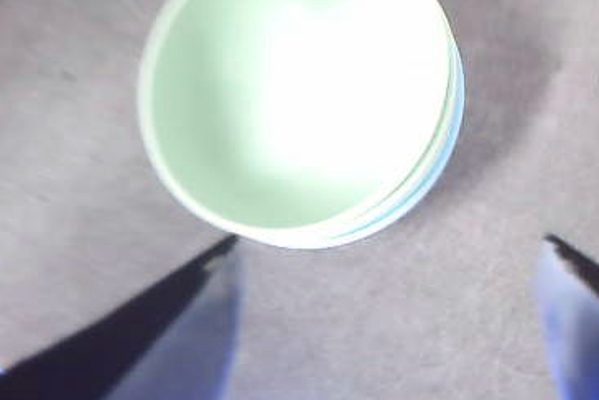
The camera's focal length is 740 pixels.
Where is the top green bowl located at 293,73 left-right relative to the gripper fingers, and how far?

Left: 5.0 centimeters.

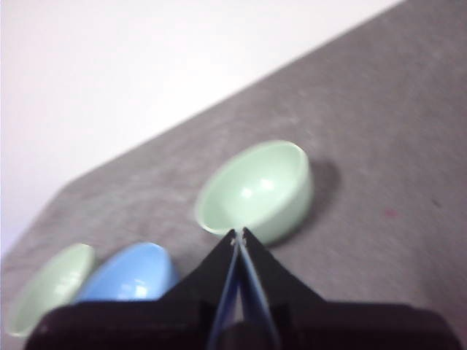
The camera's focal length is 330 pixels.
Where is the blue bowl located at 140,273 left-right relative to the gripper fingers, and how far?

Left: 12.1 centimeters.

